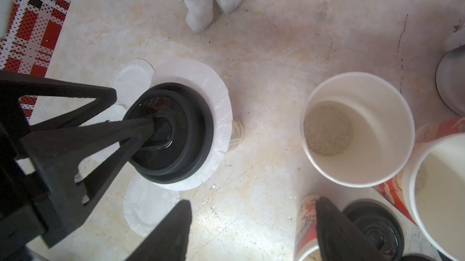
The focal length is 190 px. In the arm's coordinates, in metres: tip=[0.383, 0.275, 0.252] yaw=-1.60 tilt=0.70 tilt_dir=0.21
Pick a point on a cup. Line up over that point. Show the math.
Cup: at (386, 128)
Going straight down, the gripper lands at: (278, 171)
Offset right in the picture ≈ 0.110 m
Offset up in the picture ≈ 0.051 m
Picture right, in the arm's axes = (cos(yaw), sin(yaw)) = (cos(-1.60), sin(-1.60)) = (-0.029, -1.000)
Picture up, in the arm's axes = (-sin(yaw), cos(yaw)) = (1.000, -0.029)
Move = offset right × picture right + offset up × picture up = 0.110 × (-0.029, -1.000) + 0.051 × (1.000, -0.029) = (0.048, -0.111) m
New position = tip + move = (0.383, 0.275) + (0.048, -0.111) = (0.431, 0.164) m
Length of the move = √(0.048² + (-0.111)²) = 0.121 m
Lined up before the move (within 0.02 m)? 0.121 ≥ 0.02, so no
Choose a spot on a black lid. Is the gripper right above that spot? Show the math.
Black lid: at (171, 156)
Going straight down, the gripper lands at: (278, 171)
Offset right in the picture ≈ -0.082 m
Offset up in the picture ≈ 0.025 m
Picture right, in the arm's axes = (cos(yaw), sin(yaw)) = (cos(-1.60), sin(-1.60)) = (-0.029, -1.000)
Picture up, in the arm's axes = (-sin(yaw), cos(yaw)) = (1.000, -0.029)
Move = offset right × picture right + offset up × picture up = -0.082 × (-0.029, -1.000) + 0.025 × (1.000, -0.029) = (0.027, 0.081) m
New position = tip + move = (0.383, 0.275) + (0.027, 0.081) = (0.410, 0.356) m
Length of the move = √(0.027² + 0.081²) = 0.085 m
Lined up (within 0.02 m)? 0.085 ≥ 0.02, so no
